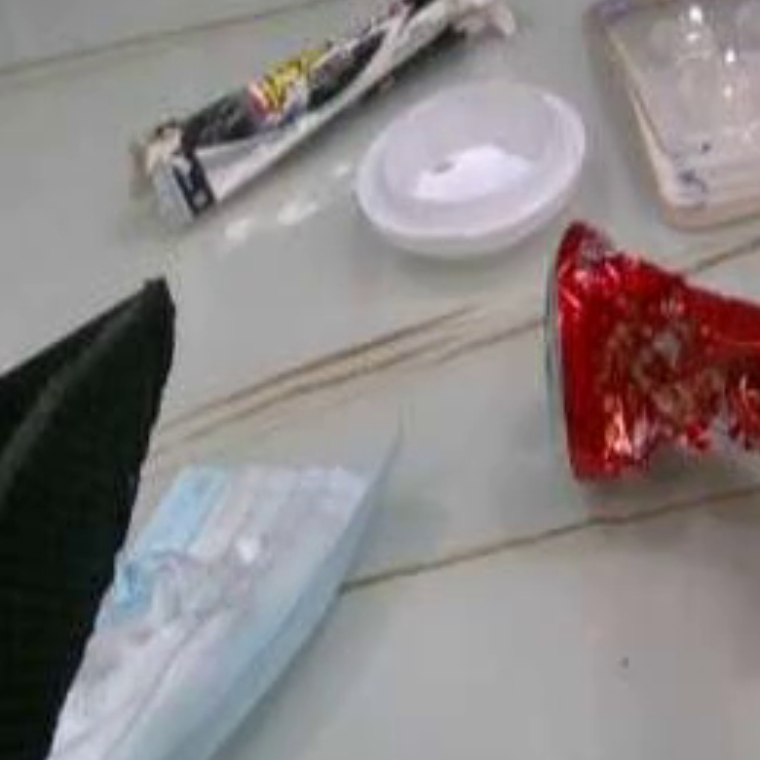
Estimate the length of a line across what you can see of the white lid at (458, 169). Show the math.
Real size ≈ 9.0 cm
Edges: (361, 169), (580, 169)
Size in the image = 580 − 361 = 219 px
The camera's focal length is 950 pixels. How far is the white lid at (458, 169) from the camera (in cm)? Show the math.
Depth = focal length × real size ÷ size in the image = 950 × 9.0 ÷ 219 = 39.0 cm
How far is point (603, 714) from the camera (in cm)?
22.9
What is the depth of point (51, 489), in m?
0.087
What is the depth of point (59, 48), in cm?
62.3
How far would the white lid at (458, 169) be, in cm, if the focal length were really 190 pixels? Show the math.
Depth = focal length × real size ÷ size in the image = 190 × 9.0 ÷ 219 = 7.8 cm
